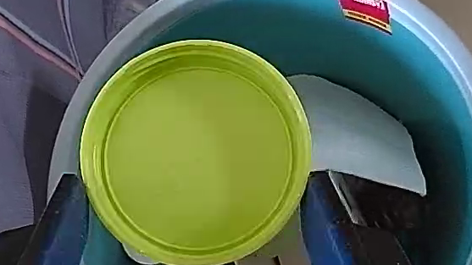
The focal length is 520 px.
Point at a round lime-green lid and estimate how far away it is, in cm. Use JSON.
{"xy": [195, 140], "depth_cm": 12.9}
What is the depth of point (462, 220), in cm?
23.3
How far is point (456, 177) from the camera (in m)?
0.259
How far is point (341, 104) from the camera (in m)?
0.327
